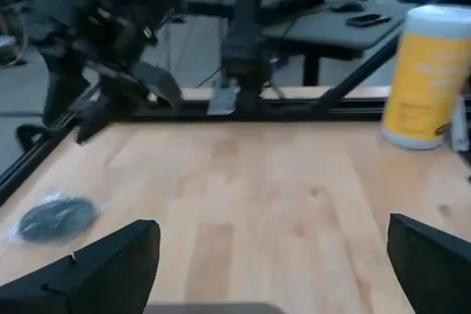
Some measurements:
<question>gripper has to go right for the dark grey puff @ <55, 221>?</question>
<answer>no</answer>
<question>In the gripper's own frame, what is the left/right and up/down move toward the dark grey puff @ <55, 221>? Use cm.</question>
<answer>26.0 cm left, 15.9 cm down</answer>
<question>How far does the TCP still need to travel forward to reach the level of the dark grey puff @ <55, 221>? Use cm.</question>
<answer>28.7 cm</answer>
